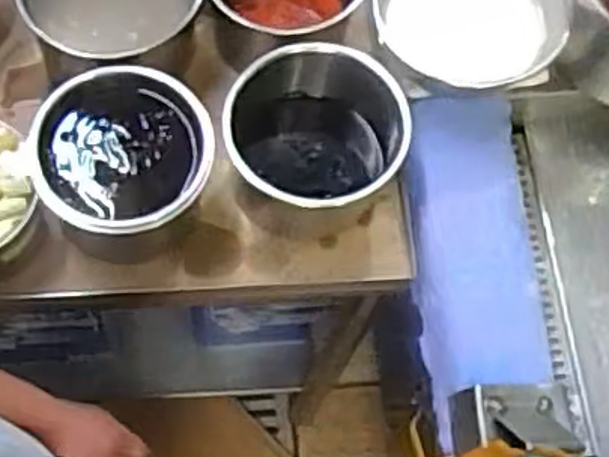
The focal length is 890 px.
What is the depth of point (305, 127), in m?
0.777
